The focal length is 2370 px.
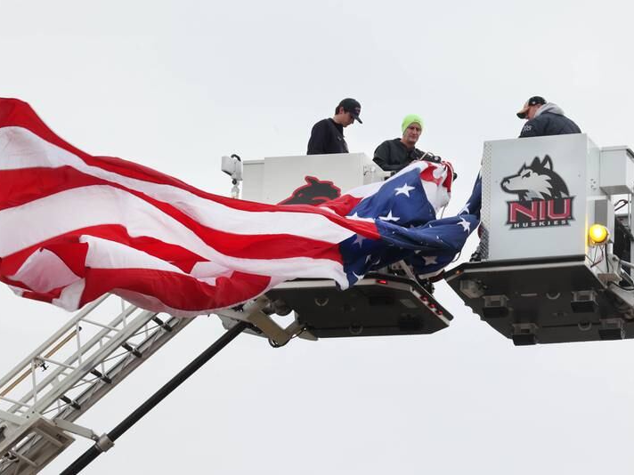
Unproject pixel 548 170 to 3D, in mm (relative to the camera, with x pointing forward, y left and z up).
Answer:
(33160, -3234, 941)

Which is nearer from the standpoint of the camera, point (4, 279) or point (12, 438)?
point (4, 279)

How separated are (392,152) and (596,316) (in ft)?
12.8

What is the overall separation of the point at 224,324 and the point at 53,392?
2.77 metres

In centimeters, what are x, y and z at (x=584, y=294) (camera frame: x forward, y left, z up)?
(3363, -380, -82)

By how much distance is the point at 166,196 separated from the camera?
3161 cm

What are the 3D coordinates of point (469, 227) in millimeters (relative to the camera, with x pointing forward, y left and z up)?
(33752, -2176, 146)

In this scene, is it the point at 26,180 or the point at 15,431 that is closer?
the point at 26,180

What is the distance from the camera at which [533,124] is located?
33.7m

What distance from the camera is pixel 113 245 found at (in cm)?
2984

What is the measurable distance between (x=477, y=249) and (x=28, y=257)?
7343 mm

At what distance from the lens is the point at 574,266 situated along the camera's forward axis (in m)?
32.8

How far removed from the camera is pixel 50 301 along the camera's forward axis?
1147 inches

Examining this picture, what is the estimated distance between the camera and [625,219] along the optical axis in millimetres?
33880

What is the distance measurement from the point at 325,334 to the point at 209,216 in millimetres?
4697

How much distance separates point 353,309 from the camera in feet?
115

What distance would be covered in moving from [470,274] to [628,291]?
7.44 feet

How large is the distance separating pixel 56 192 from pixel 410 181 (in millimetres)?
6187

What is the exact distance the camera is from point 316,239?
107 feet

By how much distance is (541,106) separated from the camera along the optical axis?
34129 millimetres
